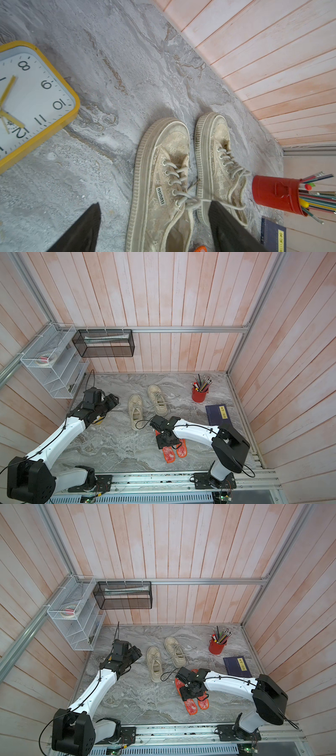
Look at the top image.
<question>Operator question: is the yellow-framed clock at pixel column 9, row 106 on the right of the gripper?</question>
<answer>No.</answer>
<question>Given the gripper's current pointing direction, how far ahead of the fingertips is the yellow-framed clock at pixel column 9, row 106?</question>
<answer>~9.1 cm.</answer>
